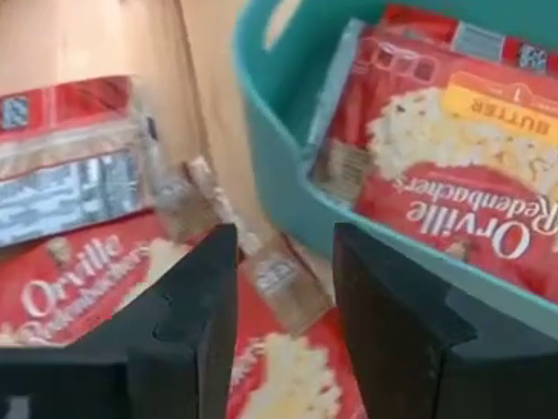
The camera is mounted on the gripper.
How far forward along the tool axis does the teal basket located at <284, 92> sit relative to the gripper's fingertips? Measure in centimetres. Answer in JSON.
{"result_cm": 19.4}

